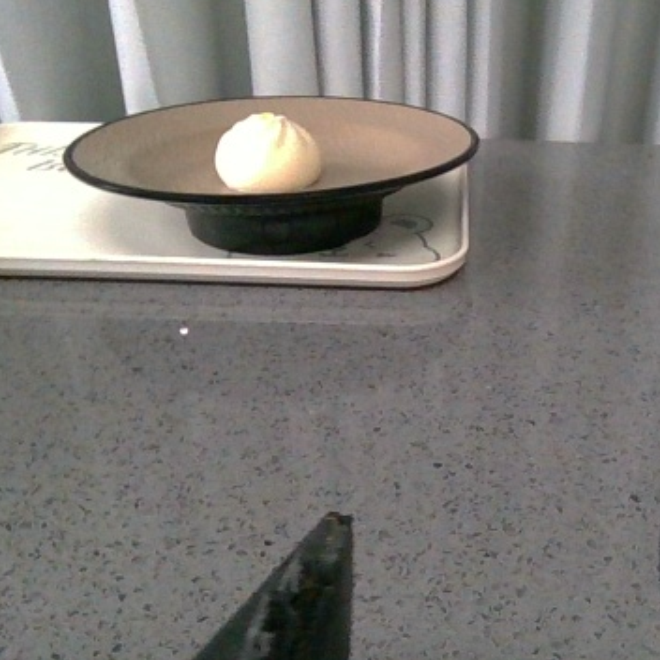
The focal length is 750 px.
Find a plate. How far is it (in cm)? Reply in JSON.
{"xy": [383, 147], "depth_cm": 47.4}
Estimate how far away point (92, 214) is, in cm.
45.7
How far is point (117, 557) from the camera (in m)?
0.216
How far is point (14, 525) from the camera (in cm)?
22.7
